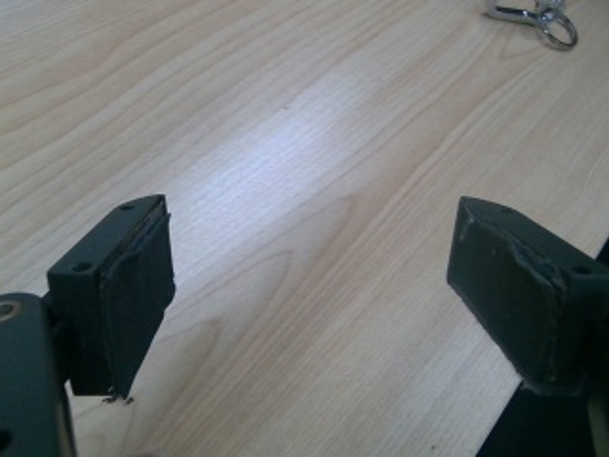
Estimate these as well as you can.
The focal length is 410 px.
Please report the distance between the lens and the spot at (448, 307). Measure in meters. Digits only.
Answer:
0.174
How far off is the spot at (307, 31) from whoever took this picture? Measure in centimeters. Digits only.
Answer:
21.9
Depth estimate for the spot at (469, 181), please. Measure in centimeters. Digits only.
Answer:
20.3
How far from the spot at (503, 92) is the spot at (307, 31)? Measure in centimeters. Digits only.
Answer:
11.4
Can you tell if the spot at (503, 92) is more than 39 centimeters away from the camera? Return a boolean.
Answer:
False
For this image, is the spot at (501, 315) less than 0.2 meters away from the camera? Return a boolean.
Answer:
True
